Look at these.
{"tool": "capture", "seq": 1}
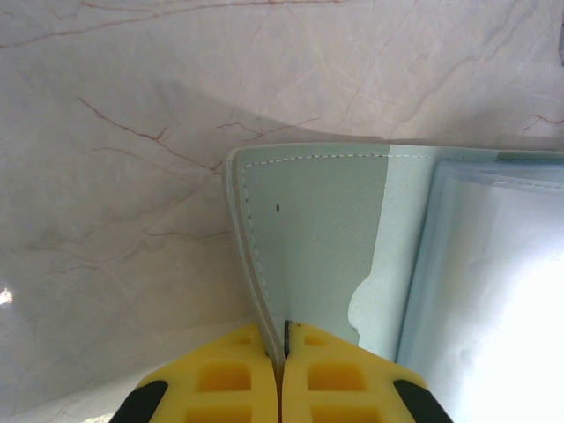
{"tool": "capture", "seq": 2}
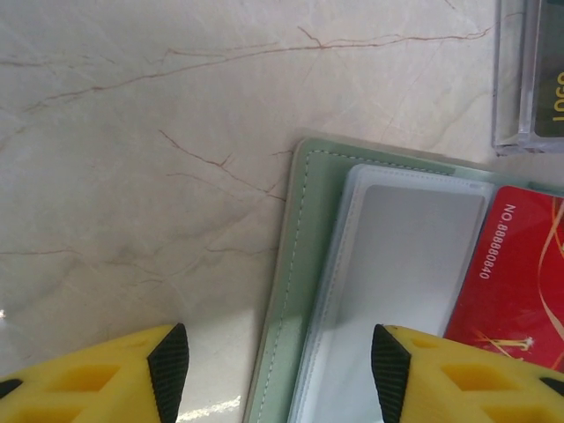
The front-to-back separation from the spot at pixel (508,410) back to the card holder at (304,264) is 4.4 cm.
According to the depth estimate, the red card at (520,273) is 11.4 cm from the camera.
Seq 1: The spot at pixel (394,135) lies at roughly 10.1 cm from the camera.
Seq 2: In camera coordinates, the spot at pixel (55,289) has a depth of 7.7 cm.
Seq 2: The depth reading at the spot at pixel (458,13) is 10.3 cm.
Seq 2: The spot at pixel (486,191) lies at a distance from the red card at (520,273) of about 2.9 cm.
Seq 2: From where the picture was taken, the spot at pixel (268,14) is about 8.0 cm away.
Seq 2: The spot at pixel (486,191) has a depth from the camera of 11.6 cm.
